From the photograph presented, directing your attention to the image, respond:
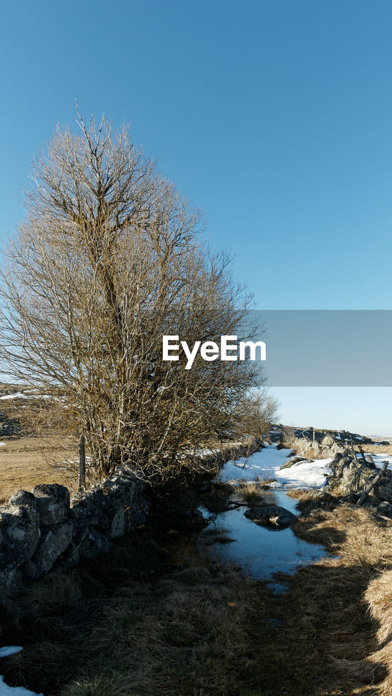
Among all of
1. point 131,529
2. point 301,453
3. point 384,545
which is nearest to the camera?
point 384,545

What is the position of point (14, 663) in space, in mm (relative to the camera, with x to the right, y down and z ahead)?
(-1737, 3023, 3619)

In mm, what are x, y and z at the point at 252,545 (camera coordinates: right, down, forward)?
(1437, 5032, 9648)

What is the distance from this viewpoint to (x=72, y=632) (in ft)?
15.2

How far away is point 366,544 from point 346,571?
128cm

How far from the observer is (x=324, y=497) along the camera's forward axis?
46.3 ft

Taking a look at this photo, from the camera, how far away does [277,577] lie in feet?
24.7

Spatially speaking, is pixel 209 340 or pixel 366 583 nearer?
pixel 366 583

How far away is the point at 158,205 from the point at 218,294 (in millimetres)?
3369

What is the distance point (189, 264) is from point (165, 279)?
0.94 m

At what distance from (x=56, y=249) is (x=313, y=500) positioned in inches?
479

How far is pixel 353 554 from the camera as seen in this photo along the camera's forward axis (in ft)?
25.6

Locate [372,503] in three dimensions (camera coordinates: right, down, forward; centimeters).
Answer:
(591, 522, 1270)

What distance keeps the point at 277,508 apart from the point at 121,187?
442 inches

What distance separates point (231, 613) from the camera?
18.5 ft

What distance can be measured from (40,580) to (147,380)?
5239mm

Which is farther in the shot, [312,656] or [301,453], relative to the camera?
[301,453]

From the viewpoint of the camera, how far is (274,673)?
4.36 m

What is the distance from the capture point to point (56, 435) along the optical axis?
10711 mm

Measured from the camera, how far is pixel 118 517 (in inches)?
326

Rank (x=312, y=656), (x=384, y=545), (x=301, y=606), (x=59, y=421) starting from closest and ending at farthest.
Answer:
(x=312, y=656) < (x=301, y=606) < (x=384, y=545) < (x=59, y=421)

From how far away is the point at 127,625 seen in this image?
4.88 metres

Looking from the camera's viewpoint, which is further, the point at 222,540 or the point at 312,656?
the point at 222,540
